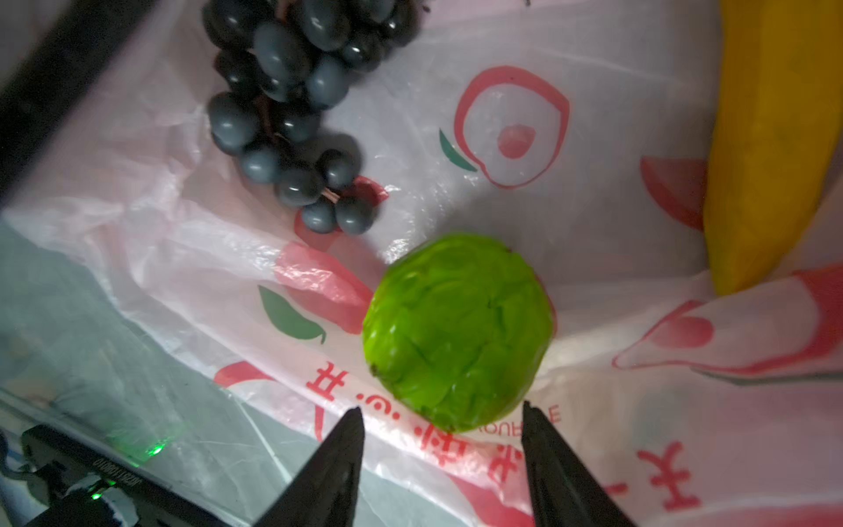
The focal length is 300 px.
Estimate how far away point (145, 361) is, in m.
0.213
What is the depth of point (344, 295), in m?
0.144
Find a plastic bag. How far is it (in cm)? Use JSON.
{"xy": [531, 127], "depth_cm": 13.0}
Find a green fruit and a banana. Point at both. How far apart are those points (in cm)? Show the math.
Green fruit: at (458, 324), depth ≈ 10.6 cm
Banana: at (779, 112), depth ≈ 9.3 cm
Difference in the image plane ≈ 12.0 cm
Depth difference = 10.6 - 9.3 = 1.3 cm
Total distance = sqrt(difference in the image plane^2 + depth difference^2) = sqrt(12.0^2 + 1.3^2) = 12.1 cm
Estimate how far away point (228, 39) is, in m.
0.107
